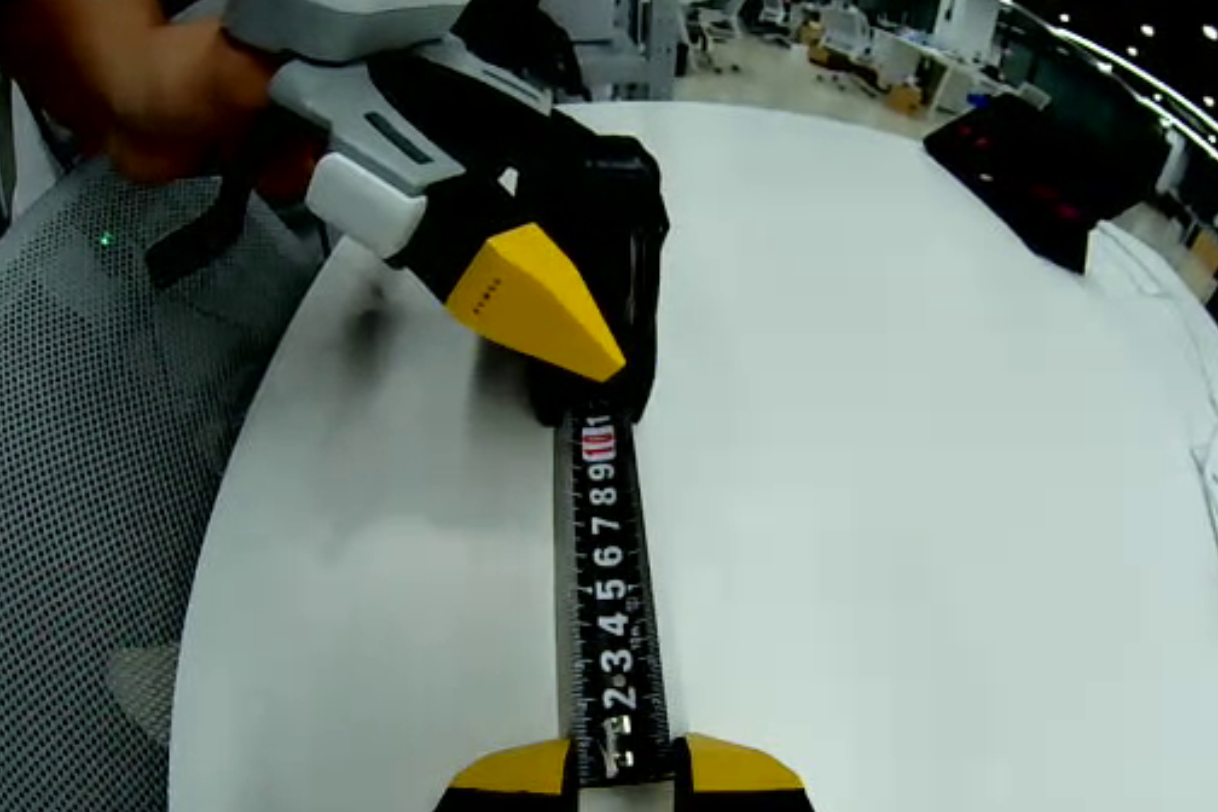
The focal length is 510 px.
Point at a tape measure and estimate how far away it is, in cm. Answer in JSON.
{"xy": [617, 716], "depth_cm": 10.9}
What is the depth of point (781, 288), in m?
0.219
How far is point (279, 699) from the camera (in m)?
0.124
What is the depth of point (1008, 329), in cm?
21.5
